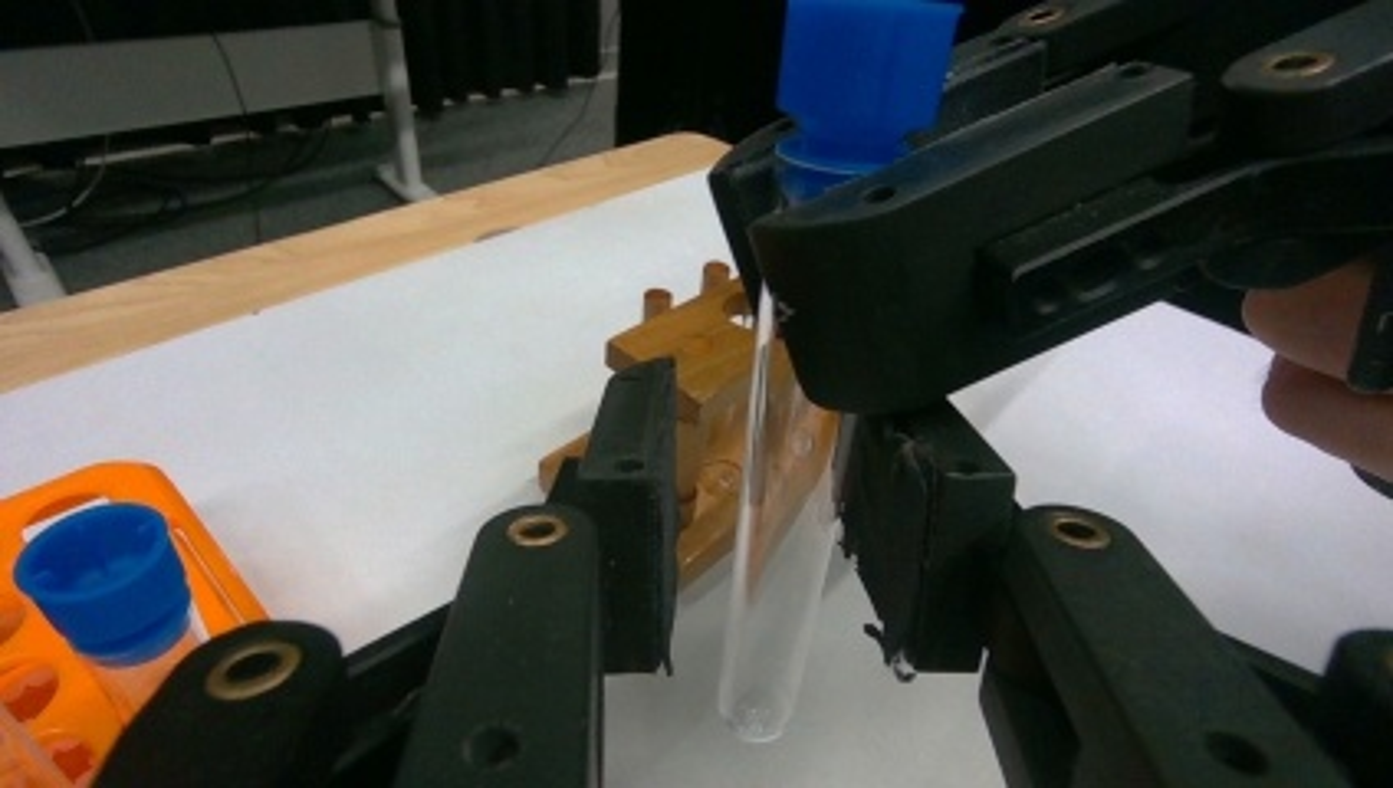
Work out how long the blue cap at (100, 569) is. Reply in plain English.
around 2.2 cm

What's the camera depth reading for the blue cap at (100, 569)? Reply in plain English.
9.4 cm or so.

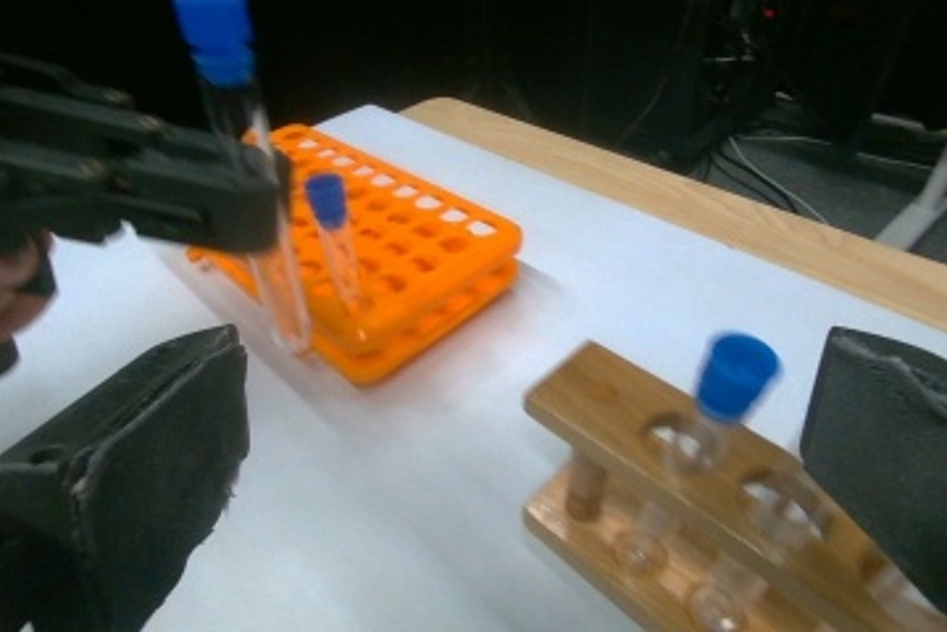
What's the camera depth reading for the blue-capped test tube at (324, 188)? Reply in plain English.
23.2 cm or so.

